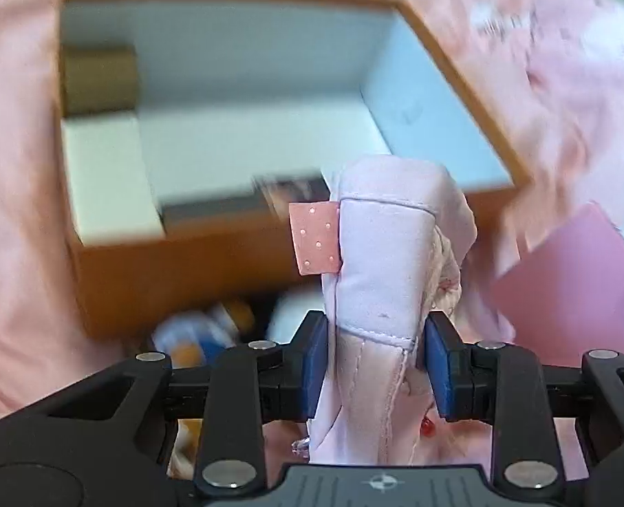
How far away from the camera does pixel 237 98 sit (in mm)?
417

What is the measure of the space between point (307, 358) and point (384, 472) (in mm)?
49

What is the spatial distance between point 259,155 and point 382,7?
0.162 metres

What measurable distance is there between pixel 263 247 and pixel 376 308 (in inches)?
4.87

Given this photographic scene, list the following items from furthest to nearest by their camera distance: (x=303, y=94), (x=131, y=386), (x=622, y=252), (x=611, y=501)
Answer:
1. (x=303, y=94)
2. (x=622, y=252)
3. (x=131, y=386)
4. (x=611, y=501)

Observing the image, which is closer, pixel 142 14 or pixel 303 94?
pixel 142 14

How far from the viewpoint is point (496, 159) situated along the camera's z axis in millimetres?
331

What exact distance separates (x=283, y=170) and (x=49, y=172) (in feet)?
0.579

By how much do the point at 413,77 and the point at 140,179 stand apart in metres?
0.232

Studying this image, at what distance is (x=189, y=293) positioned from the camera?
263 millimetres

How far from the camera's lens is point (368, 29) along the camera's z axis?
16.09 inches

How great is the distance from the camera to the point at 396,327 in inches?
5.23

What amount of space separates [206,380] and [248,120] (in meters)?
0.341

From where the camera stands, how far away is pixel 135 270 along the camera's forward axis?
0.743 ft

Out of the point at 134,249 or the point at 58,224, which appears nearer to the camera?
the point at 134,249

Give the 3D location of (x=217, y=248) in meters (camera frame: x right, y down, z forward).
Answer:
(-0.044, -0.002, 0.236)

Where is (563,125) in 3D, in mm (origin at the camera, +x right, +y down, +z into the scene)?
(207, -104, 378)

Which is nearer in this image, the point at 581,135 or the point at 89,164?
the point at 89,164

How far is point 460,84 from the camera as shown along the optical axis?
35.3cm

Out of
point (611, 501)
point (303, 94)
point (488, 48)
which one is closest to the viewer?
point (611, 501)

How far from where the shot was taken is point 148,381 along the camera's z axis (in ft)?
0.295

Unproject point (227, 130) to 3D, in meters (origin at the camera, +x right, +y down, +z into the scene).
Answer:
(-0.069, -0.096, 0.395)

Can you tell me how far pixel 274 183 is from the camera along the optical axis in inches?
14.98
